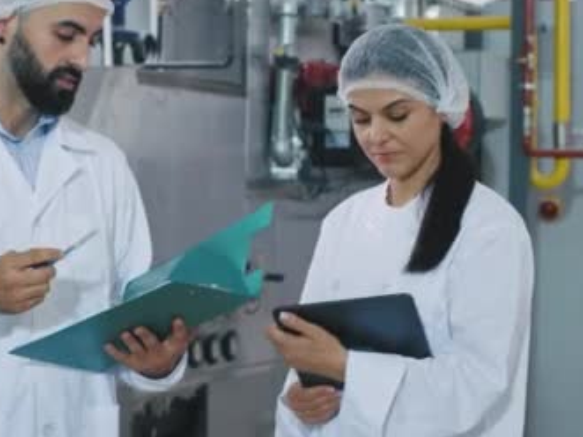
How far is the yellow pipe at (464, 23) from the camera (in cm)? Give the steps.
Endpoints: (405, 23), (510, 21)
True size ≈ 30.8 cm
Size in the image = √((510 - 405)² + (23 - 21)²) = 105 px
Focal length ≈ 1380 px
Distance = focal length · true size / size in the image = 1380 · 30.8 / 105 = 404.8 cm
